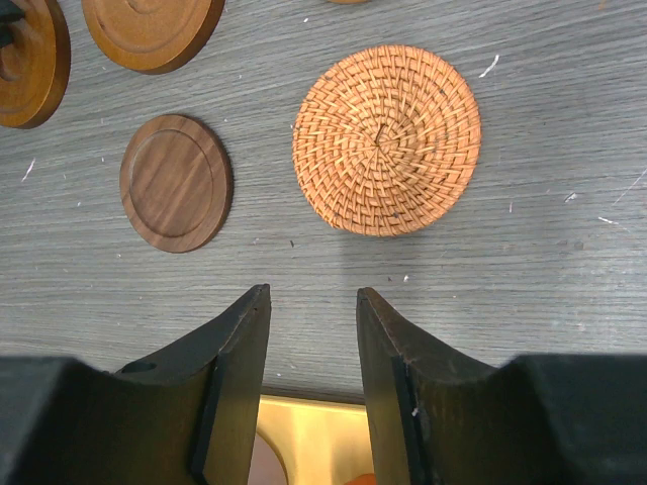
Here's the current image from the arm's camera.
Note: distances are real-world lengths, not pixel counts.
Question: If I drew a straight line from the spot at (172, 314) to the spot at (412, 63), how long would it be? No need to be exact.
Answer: The direct distance between the spot at (172, 314) and the spot at (412, 63) works out to 22 centimetres.

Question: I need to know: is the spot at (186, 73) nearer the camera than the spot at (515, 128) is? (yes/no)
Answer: No

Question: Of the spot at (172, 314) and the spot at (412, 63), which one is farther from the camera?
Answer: Ranking the spot at (412, 63) and the spot at (172, 314) by depth, the farther comes out as the spot at (172, 314).

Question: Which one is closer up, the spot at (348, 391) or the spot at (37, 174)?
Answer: Depth-wise, of the spot at (348, 391) and the spot at (37, 174), the nearer is the spot at (348, 391).

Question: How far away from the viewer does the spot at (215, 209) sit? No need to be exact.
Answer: The distance between the camera and the spot at (215, 209) comes out to 25 centimetres.

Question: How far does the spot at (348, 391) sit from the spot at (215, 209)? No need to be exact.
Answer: The vector from the spot at (215, 209) to the spot at (348, 391) has a length of 14 centimetres.

